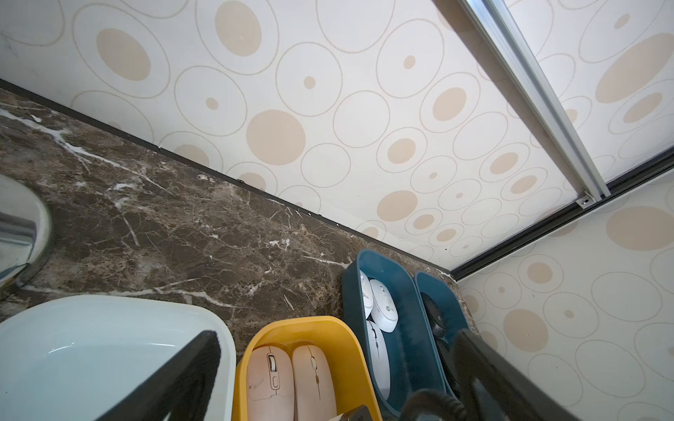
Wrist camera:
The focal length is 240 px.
need to line the fingers up with the white mouse at (377, 345), which way, left or right?
Answer:
right
Side offset from my fingertips to the teal bin at (417, 373), in millimeters? Just the number. Use signs: + is right.
Answer:
+147
can u tell if the yellow box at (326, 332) is left or right of gripper
Answer:
left
After a 100mm push forward along its pointing axis, is the end effector still shy of the yellow box? Answer yes or no.
Answer:
yes
How far ahead of the fingertips is the teal bin at (417, 373), measured along the gripper's pointing direction, in millimeters? Just the number.
Answer:
184
